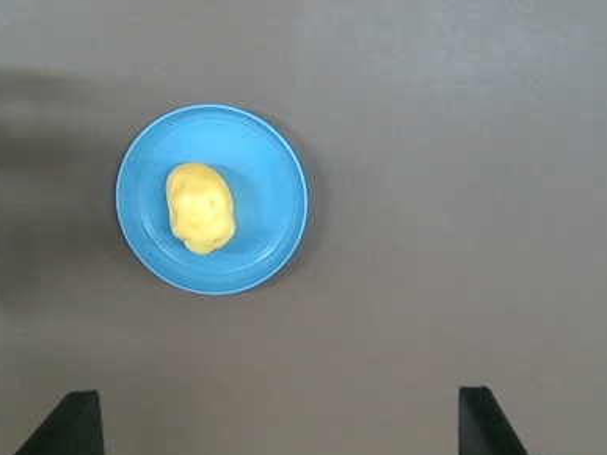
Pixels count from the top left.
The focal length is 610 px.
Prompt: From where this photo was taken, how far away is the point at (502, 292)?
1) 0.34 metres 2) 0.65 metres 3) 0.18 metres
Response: 2

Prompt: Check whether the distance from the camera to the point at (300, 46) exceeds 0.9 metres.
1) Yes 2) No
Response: 2

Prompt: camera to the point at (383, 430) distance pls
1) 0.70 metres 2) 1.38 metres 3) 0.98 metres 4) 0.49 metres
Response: 1

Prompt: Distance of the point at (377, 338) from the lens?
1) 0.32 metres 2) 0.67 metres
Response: 2

